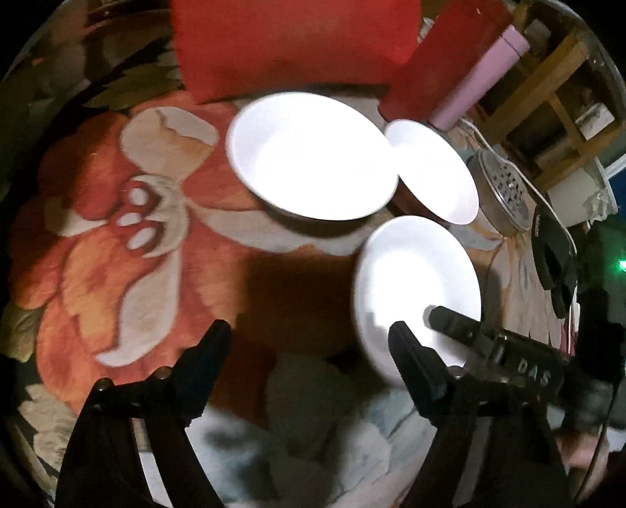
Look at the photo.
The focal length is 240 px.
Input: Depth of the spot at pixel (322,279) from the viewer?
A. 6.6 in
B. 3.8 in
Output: A. 6.6 in
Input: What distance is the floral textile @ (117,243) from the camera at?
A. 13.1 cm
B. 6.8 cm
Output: A. 13.1 cm
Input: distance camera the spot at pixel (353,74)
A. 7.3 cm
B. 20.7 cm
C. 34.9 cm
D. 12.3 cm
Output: B. 20.7 cm
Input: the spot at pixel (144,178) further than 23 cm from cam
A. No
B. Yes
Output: A. No
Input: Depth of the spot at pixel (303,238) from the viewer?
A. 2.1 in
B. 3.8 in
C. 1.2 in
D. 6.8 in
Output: D. 6.8 in
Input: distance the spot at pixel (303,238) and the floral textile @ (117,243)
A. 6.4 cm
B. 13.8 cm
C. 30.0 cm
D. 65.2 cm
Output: B. 13.8 cm
